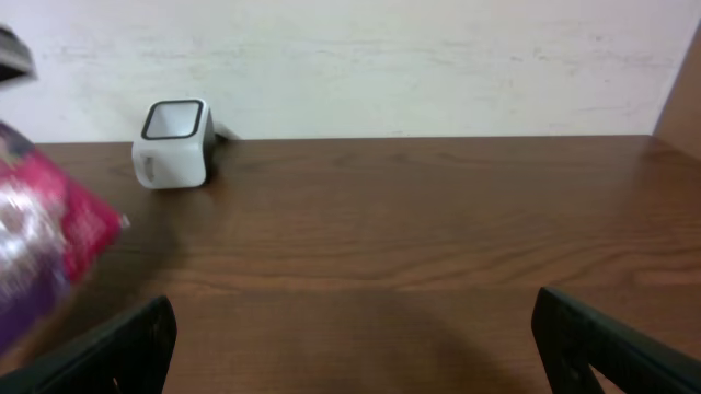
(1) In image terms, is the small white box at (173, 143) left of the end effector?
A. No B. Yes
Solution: B. Yes
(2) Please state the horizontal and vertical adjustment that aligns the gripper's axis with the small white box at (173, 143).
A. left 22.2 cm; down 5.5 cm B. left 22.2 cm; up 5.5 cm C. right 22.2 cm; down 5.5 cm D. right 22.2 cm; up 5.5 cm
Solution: A. left 22.2 cm; down 5.5 cm
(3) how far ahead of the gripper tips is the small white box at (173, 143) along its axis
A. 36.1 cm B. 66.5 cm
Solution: A. 36.1 cm
